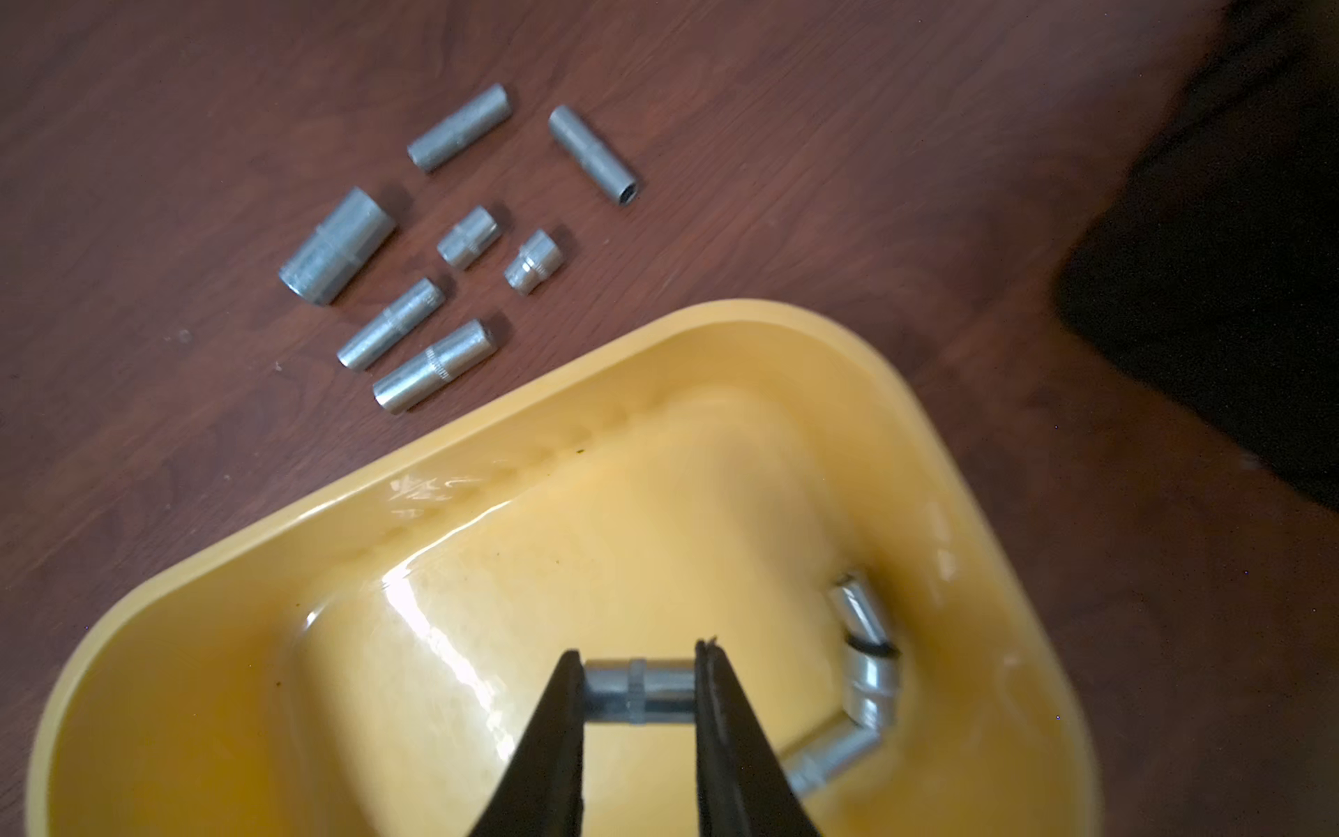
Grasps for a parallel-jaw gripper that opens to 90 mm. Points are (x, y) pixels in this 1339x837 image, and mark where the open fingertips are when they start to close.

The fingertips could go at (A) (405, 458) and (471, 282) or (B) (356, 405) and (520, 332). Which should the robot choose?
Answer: B

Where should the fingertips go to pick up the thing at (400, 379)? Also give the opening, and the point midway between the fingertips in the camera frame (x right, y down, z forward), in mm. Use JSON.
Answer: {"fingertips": [[356, 410], [519, 325]], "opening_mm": 70, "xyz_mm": [-84, -16, 185]}

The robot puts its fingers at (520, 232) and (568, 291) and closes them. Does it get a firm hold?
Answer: Yes

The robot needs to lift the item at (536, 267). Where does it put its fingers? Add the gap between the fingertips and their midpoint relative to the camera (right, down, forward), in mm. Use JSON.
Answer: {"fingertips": [[493, 285], [579, 250]], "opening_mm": 37, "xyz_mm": [-46, -54, 189]}

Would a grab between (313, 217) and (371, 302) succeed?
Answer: Yes

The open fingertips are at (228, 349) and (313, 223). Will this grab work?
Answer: No

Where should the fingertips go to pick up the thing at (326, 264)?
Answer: [[316, 218], [379, 287]]

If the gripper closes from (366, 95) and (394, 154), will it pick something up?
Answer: No

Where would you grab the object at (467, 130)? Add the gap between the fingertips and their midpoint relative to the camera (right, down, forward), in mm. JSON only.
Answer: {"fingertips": [[439, 104], [484, 169]], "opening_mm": 35, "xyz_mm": [-80, -108, 197]}

